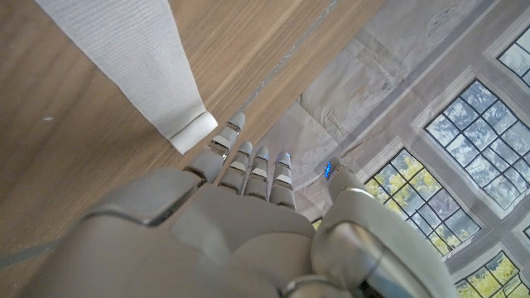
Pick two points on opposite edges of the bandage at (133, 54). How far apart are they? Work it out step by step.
Actual span ≈ 5.4 cm
Edge pixels: (109, 78), (173, 17)
Span in pixels = √((173 − 109)² + (78 − 17)²) = 88 px
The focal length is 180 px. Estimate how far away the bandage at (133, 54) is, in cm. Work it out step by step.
Depth = focal length × actual span / span in pixels = 180 × 5.4 / 88 = 11.0 cm
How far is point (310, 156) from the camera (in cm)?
52.6
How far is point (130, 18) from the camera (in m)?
0.102
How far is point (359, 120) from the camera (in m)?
0.510
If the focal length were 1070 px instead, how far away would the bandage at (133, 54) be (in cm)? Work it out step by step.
Depth = focal length × actual span / span in pixels = 1070 × 5.4 / 88 = 65.7 cm
